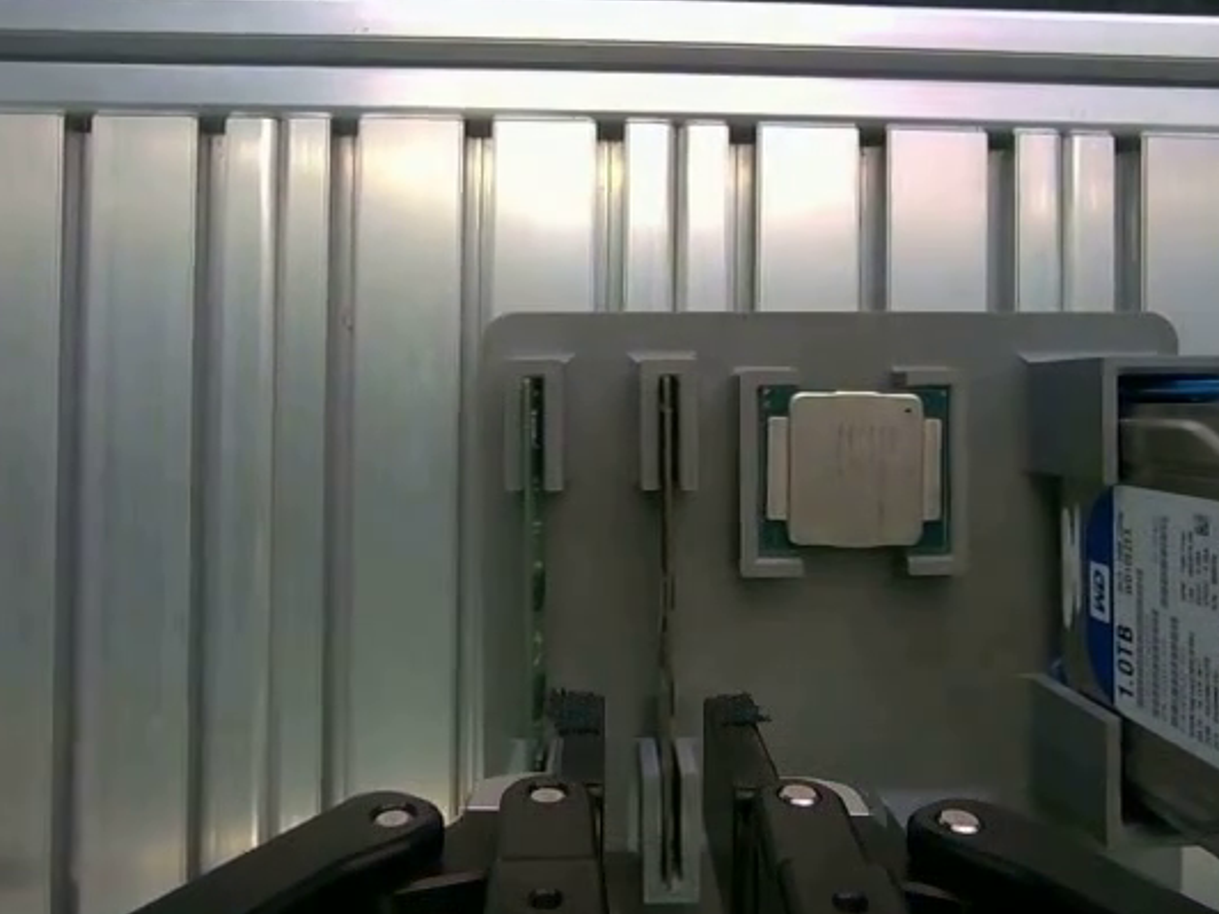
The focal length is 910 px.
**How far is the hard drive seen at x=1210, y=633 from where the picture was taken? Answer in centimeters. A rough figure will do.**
Estimated at 20 cm.

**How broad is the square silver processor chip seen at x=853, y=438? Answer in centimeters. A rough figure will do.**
Something like 4 cm.

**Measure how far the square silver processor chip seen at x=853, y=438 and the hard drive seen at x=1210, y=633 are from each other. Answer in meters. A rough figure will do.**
~0.09 m

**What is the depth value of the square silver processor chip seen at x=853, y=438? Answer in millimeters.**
That's 251 mm.

